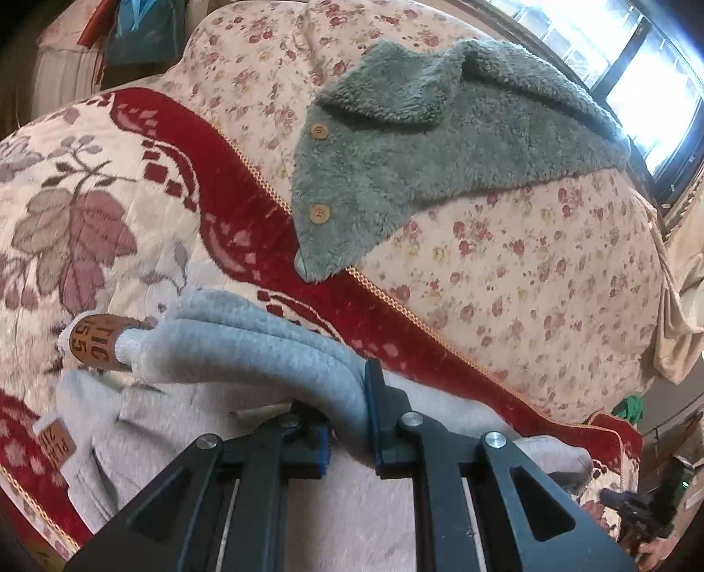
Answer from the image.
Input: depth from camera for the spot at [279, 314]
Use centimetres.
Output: 33.6 cm
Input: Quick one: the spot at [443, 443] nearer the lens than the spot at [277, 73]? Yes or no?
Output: yes
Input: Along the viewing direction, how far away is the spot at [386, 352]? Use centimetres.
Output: 39.5 cm
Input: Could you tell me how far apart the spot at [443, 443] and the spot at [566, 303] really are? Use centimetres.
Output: 52.1 cm
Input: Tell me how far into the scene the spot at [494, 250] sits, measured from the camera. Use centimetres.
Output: 38.9 cm
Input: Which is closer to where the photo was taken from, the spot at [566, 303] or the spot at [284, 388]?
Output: the spot at [284, 388]
